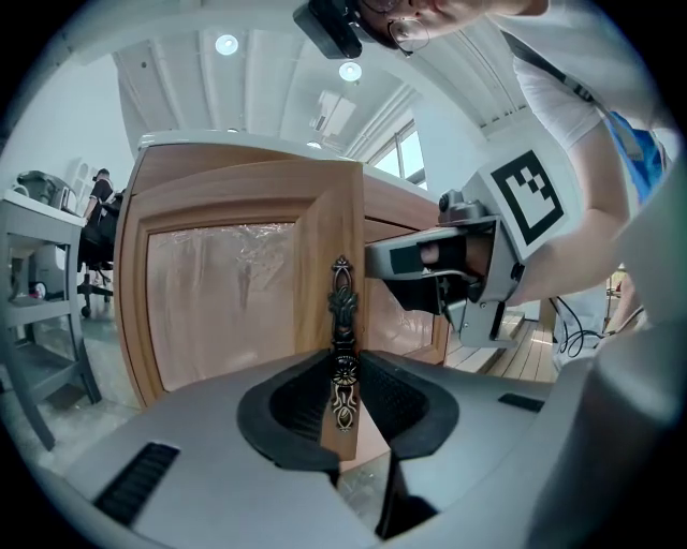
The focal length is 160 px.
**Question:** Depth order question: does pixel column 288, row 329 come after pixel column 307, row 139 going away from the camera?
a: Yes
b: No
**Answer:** b

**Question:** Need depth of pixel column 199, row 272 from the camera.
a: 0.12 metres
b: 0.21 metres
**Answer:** a

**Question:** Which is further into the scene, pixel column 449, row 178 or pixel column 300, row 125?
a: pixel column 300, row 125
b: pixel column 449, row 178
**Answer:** a

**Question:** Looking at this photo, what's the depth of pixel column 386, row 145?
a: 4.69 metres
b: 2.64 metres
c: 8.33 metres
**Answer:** a

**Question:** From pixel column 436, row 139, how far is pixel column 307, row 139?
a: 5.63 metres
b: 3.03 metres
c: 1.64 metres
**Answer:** a

